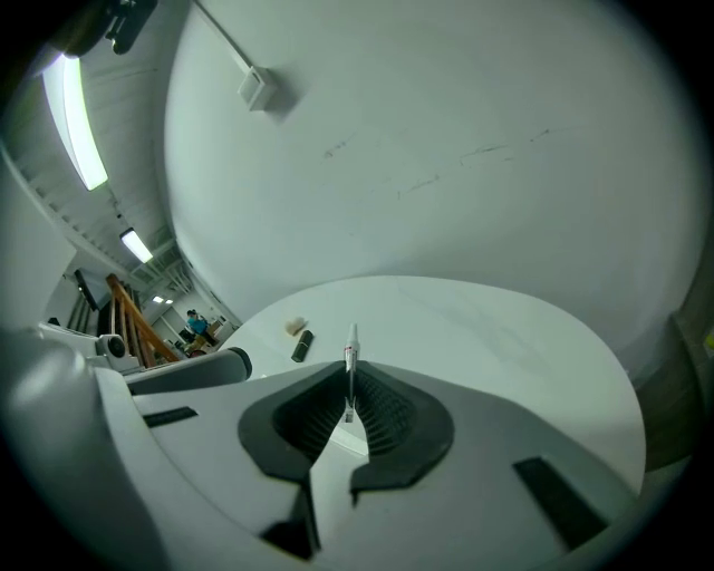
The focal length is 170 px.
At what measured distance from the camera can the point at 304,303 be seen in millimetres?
589

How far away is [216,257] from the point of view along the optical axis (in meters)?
1.199

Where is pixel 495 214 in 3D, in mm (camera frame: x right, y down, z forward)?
(263, -121, 249)

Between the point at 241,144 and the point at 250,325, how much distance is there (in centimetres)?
76.3

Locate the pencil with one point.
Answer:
(351,363)

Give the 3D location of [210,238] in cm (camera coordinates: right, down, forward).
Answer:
(-108.7, -31.3, 102.7)

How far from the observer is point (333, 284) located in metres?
0.585

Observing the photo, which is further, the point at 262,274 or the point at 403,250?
the point at 262,274

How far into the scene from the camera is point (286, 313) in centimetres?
60.3

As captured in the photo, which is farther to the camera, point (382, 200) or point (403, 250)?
point (403, 250)

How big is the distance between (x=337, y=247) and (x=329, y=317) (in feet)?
0.678

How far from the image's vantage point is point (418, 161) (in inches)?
10.30

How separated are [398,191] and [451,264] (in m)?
0.202

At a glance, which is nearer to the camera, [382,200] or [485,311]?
[485,311]

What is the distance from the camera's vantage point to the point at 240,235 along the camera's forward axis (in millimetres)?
751

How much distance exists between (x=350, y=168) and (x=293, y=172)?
6.84 inches

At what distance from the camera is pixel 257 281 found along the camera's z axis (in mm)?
1012

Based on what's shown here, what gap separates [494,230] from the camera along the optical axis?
0.266 meters
